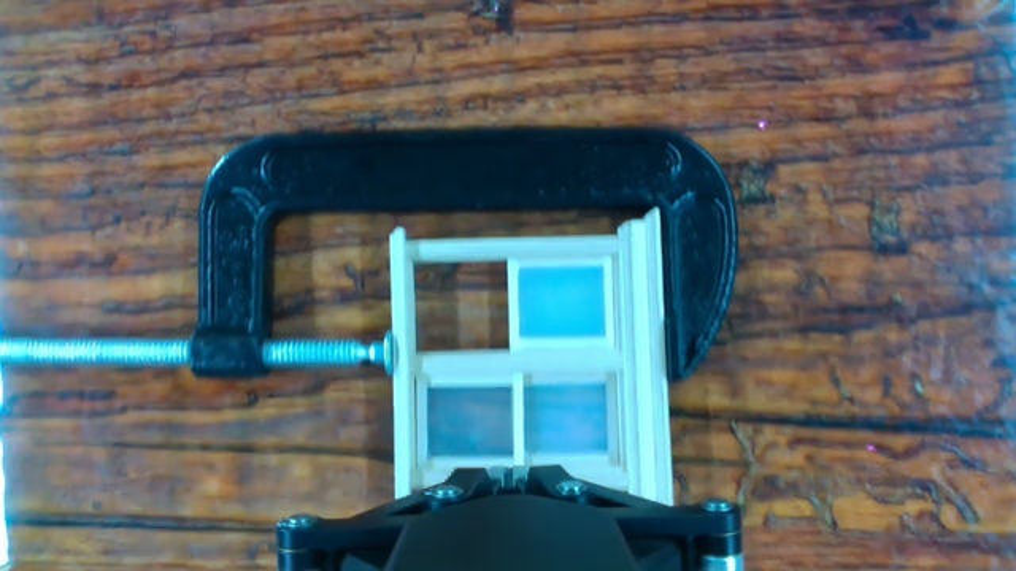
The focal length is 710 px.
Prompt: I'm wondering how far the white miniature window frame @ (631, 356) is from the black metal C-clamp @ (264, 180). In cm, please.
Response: 22.7 cm

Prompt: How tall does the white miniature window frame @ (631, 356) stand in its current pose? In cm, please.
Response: 2.2 cm

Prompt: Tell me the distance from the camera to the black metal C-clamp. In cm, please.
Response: 40.4 cm

